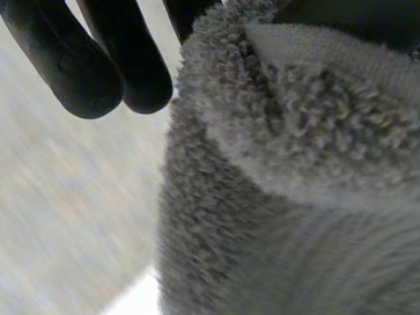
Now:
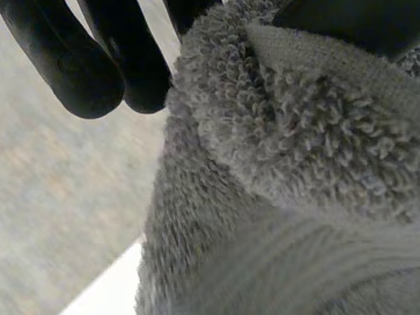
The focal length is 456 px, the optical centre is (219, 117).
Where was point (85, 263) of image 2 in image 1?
[97, 291]
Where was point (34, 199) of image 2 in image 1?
[41, 222]
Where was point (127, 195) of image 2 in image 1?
[144, 215]
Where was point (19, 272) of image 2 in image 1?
[24, 303]
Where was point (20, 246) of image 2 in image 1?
[26, 274]
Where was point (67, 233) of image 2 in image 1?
[78, 259]
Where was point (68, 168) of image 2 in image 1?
[79, 187]
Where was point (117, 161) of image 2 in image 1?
[133, 179]
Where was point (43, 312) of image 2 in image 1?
out of view
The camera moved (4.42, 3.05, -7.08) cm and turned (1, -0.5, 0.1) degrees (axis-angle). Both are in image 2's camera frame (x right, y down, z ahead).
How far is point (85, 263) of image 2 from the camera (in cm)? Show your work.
In image 1: (97, 291)
Lens distortion: small
Corrected for the turn = (97, 291) rotated by (-1, 0.5, -0.1) degrees = (101, 300)
Shift in y = 300 - 263 = 37 px
Pixels from centre = 300 - 117 = 183 px
Depth = (focal length * move down - pixels from centre * move ahead) / shift = (456 * 3.05 - 183 * (-7.08)) / 37 = (1390.8 - (-1295.64)) / 37 = 2686.44 / 37 = 72.6 cm
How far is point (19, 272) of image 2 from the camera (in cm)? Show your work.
In image 1: (24, 303)
Lens distortion: small
Corrected for the turn = (24, 303) rotated by (-1, 0.5, -0.1) degrees = (28, 312)
Shift in y = 312 - 272 = 40 px
Pixels from centre = 312 - 117 = 195 px
Depth = (focal length * move down - pixels from centre * move ahead) / shift = (456 * 3.05 - 195 * (-7.08)) / 40 = (1390.8 - (-1380.6)) / 40 = 2771.4 / 40 = 69.3 cm
